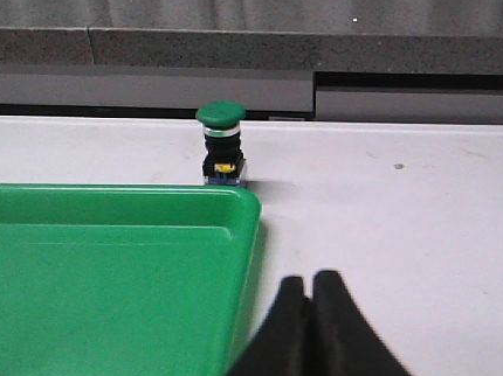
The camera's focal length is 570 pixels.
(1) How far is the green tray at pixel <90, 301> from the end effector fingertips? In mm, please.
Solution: About 298 millimetres from the green tray at pixel <90, 301>.
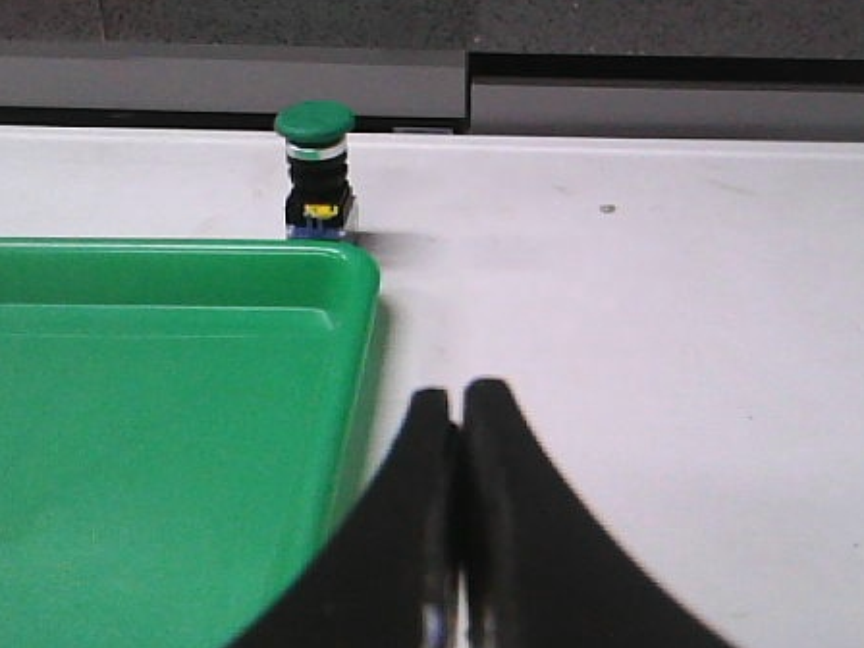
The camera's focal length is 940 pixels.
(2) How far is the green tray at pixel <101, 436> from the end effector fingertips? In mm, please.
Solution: About 296 millimetres from the green tray at pixel <101, 436>.
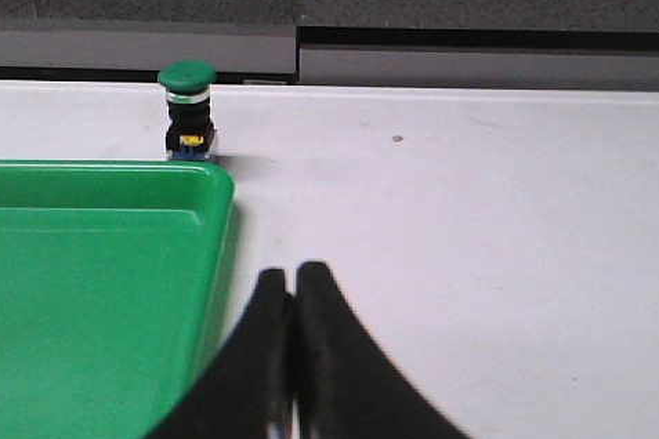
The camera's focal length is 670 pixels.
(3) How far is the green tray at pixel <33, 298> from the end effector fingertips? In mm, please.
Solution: About 297 millimetres from the green tray at pixel <33, 298>.
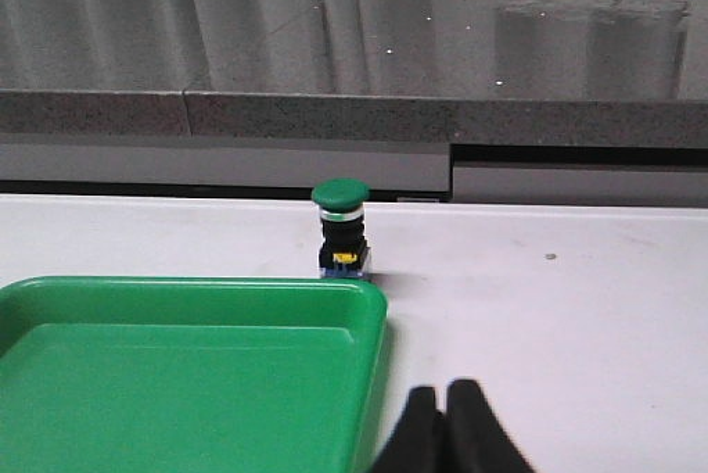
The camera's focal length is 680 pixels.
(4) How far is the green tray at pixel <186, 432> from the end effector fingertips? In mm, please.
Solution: About 288 millimetres from the green tray at pixel <186, 432>.
